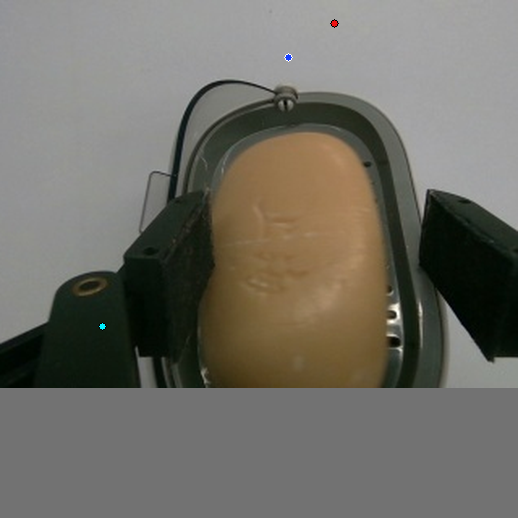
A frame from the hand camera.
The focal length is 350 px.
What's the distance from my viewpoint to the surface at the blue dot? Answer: Around 0.222m.
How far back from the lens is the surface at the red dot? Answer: Around 0.239m.
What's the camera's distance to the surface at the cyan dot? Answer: Around 0.057m.
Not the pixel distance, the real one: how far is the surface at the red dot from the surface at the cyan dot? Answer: Around 0.241m.
